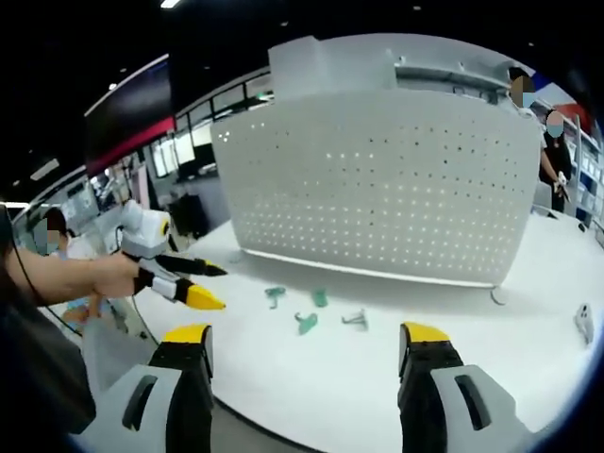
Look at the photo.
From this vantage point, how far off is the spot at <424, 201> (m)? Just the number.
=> 0.300
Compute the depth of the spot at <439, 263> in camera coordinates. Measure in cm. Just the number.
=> 33.9
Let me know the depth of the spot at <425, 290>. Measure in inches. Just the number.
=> 13.9
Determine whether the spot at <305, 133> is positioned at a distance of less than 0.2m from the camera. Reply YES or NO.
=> NO
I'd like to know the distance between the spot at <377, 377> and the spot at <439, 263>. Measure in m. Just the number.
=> 0.253
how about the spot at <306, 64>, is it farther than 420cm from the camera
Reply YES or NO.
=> NO
